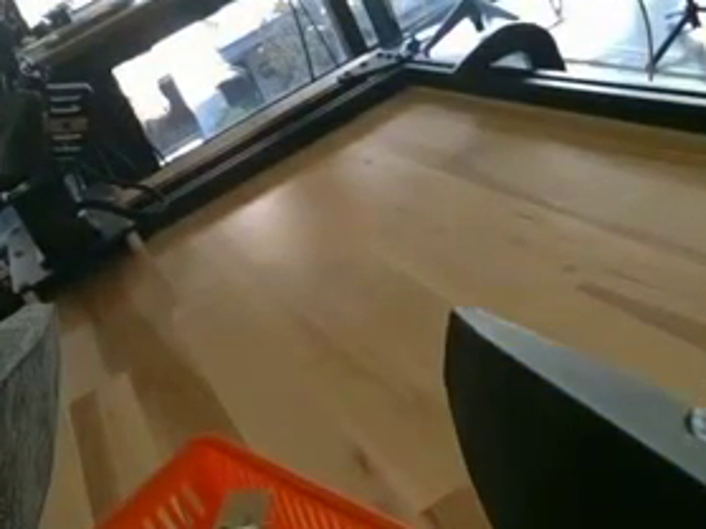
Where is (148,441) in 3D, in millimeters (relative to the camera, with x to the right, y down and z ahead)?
(-115, 99, 458)

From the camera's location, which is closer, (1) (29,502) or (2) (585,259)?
(1) (29,502)

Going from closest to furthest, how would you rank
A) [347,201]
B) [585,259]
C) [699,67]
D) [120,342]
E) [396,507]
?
1. [396,507]
2. [585,259]
3. [120,342]
4. [347,201]
5. [699,67]

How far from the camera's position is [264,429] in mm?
431

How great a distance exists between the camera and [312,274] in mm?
556

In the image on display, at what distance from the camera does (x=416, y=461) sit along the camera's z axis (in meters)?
0.37

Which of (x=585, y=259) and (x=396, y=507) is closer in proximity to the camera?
(x=396, y=507)

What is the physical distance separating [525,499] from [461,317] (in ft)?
0.08

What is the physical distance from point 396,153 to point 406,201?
0.307 ft

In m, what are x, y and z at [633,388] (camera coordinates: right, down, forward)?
(0.026, 0.012, 0.088)

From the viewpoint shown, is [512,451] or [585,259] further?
[585,259]

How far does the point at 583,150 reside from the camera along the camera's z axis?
559mm

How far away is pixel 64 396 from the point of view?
0.54 meters

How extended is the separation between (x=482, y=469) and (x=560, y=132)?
0.52 meters

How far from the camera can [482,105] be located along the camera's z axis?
2.265ft

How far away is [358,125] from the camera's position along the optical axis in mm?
767

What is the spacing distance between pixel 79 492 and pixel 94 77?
0.78 meters

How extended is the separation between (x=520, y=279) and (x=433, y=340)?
58 mm

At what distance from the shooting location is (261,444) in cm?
42.2

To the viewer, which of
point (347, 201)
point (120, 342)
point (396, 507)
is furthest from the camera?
point (347, 201)

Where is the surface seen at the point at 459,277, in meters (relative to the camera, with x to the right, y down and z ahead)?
(0.057, 0.006, 0.487)

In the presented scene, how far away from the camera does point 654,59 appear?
7.938 ft

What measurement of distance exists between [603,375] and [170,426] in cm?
40.1
